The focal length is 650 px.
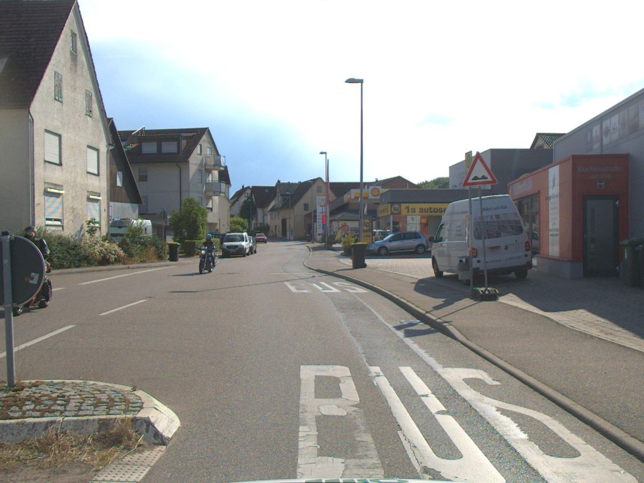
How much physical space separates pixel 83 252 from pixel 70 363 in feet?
74.7

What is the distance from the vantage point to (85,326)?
11.2 metres

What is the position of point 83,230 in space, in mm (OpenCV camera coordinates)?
(-12482, -546, 33966)

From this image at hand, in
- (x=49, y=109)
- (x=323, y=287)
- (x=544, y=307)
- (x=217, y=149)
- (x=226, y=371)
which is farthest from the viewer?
(x=217, y=149)

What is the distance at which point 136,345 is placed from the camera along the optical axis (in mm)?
9162

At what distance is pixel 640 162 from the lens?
16.6m

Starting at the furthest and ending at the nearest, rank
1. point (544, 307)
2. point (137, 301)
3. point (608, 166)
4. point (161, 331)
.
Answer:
point (608, 166) → point (137, 301) → point (544, 307) → point (161, 331)

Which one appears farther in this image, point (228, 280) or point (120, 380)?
point (228, 280)

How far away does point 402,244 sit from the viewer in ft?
144

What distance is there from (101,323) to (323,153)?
157 ft

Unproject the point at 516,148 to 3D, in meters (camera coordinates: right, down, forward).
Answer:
(13.82, -6.33, 46.21)

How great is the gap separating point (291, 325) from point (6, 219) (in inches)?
844

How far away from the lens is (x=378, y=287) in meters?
19.0

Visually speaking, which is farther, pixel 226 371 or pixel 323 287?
pixel 323 287

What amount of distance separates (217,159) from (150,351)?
208 feet

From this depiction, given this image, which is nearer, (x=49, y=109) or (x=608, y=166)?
(x=608, y=166)

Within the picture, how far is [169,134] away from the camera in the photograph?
219 feet

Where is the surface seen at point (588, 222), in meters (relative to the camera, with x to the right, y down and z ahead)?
(7.18, -0.49, 17.52)

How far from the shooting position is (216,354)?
8.55 meters

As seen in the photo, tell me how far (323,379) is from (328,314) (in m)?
5.97

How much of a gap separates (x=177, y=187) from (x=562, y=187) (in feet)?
174

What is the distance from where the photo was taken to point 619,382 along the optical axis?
6745 millimetres

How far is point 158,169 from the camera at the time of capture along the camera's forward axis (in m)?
67.1
